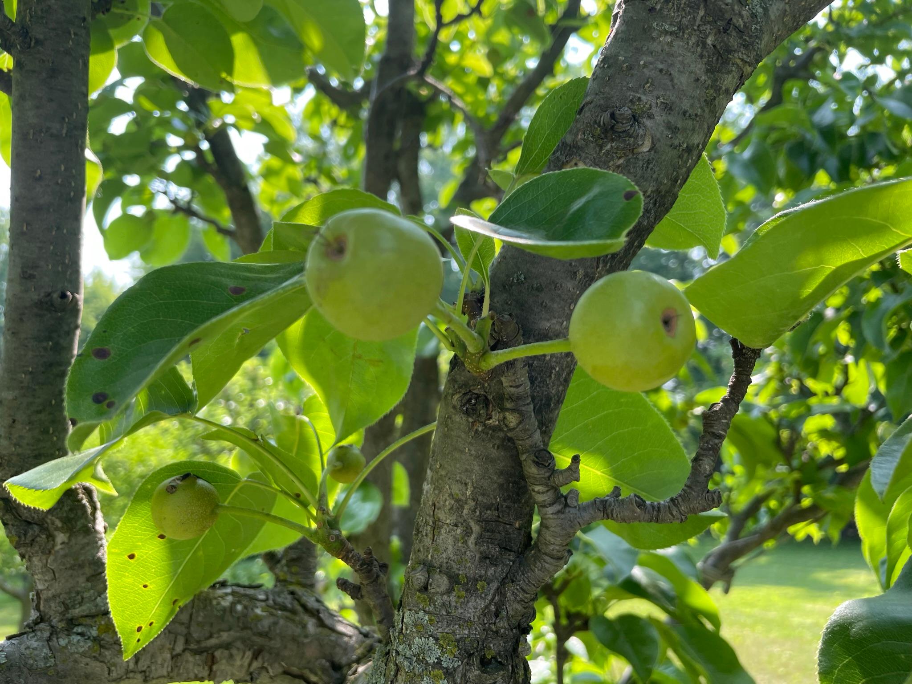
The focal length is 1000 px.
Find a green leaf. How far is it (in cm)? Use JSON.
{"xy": [167, 330], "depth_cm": 24.6}
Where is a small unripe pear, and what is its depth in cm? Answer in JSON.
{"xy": [374, 274], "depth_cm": 22.2}
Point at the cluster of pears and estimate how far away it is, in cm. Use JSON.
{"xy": [409, 286], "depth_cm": 22.4}
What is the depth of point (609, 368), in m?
0.238
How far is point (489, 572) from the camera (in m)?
0.324
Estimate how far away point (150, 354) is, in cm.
24.3
